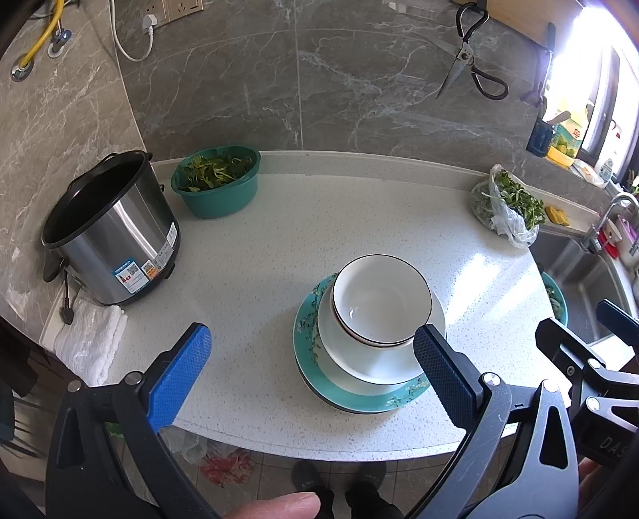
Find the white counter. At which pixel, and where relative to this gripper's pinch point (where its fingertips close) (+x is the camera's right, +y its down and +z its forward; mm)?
(319, 223), offset (15, -108, 320)

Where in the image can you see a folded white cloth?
[92,339]

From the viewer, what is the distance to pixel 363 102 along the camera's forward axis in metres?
0.445

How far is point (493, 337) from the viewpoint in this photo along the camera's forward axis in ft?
0.980

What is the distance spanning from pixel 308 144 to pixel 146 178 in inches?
14.19

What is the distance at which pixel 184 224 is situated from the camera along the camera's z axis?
45.2cm

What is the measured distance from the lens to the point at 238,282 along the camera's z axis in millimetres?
371

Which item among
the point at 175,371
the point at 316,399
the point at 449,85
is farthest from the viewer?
the point at 449,85

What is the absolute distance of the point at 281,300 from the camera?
352mm

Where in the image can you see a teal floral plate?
(319, 383)

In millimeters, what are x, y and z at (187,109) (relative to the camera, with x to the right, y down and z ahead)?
(-284, -354, 442)

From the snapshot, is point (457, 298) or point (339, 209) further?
point (339, 209)

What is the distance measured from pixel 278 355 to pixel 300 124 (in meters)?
0.461

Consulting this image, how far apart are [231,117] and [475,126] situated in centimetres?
57.9

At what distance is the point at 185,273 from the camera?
0.381 metres

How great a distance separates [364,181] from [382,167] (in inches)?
2.35

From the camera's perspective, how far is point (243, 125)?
1.602 ft

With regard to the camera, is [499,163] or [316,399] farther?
[499,163]

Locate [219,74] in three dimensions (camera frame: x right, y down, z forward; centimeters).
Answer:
(-19.2, -39.7, 39.0)

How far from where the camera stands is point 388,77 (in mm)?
395

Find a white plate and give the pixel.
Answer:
(359, 367)

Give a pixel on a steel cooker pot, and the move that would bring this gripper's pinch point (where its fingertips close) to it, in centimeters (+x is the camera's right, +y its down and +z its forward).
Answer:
(112,227), offset (-26.4, -8.3, 12.3)
